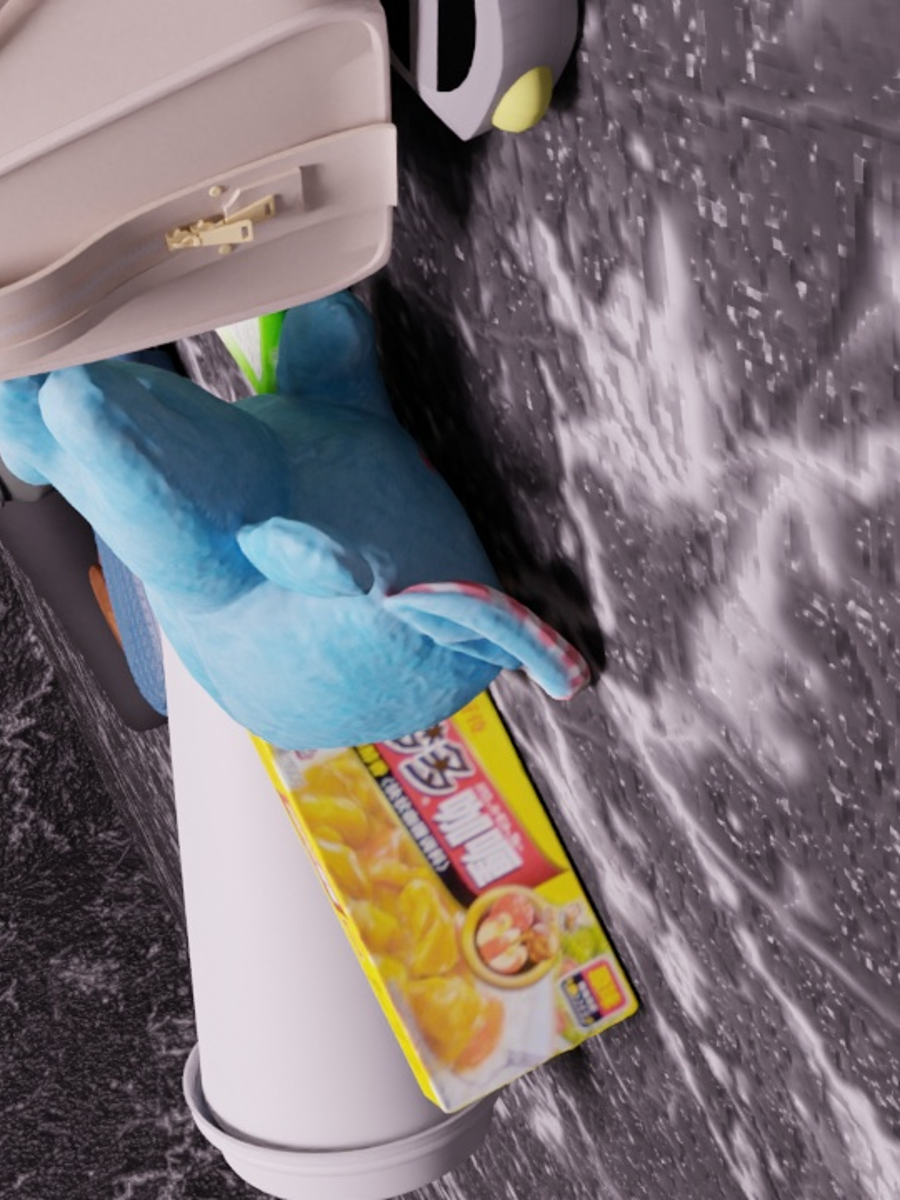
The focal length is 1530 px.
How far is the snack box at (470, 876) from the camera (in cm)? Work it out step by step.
Edges: (266, 743), (447, 1113)
Actual size ~ 13.7 cm
Size in pixels = sqrt((447 - 266)**2 + (1113 - 743)**2) = 412 px
Depth = focal length * actual size / size in pixels = 1530 * 13.7 / 412 = 50.9 cm
